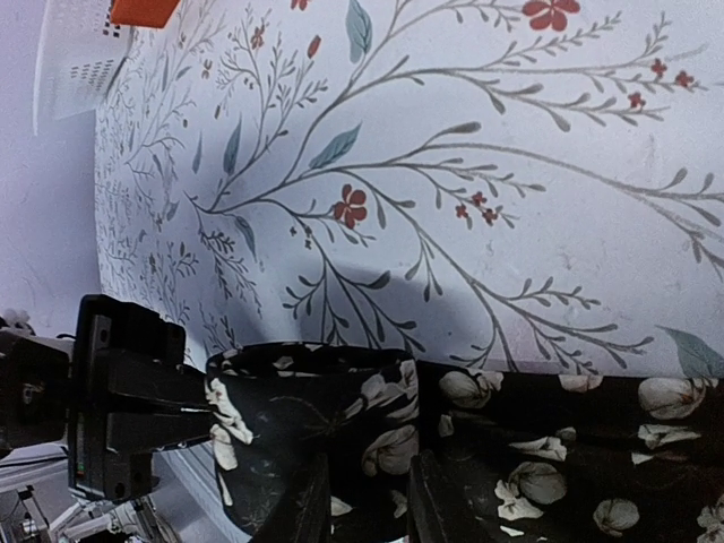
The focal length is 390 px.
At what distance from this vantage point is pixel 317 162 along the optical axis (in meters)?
0.139

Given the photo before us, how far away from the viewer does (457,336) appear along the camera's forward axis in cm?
10.9

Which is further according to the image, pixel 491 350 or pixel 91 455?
pixel 91 455

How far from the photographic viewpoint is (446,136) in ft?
0.335

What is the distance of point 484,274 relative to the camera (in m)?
0.101

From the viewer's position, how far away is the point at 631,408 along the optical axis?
2.82 inches

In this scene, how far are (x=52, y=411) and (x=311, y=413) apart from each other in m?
0.100

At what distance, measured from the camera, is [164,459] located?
404 mm

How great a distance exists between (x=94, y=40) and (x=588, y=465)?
48.7cm

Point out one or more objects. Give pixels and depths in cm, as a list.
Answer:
- cloth (587, 441): 7.9 cm

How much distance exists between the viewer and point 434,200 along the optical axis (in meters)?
0.108

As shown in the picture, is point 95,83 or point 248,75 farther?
point 95,83

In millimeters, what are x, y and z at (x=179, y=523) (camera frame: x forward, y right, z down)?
(467, -289, 398)

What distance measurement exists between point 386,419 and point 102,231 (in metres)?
0.564

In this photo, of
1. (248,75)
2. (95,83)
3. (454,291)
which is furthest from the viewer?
(95,83)

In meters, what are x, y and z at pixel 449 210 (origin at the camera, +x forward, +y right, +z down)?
(0.105, 0.024, -0.016)

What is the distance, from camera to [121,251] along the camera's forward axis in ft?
1.290

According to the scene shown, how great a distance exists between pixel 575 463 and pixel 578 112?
0.086 metres
